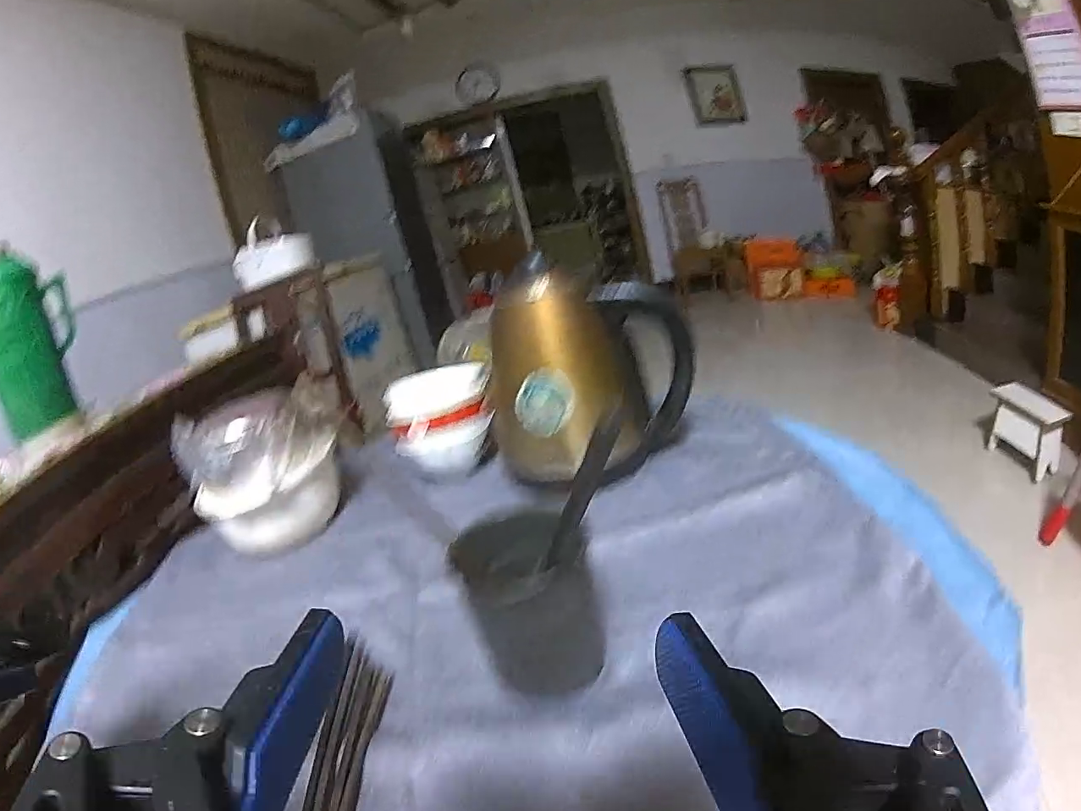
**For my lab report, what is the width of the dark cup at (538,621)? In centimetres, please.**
about 6.6 cm

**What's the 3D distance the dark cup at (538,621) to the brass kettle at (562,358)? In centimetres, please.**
about 26.8 cm

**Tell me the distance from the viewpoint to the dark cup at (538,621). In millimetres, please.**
about 266 mm

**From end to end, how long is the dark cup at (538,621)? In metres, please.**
about 0.116 m

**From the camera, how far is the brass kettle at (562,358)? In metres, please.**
about 0.459 m

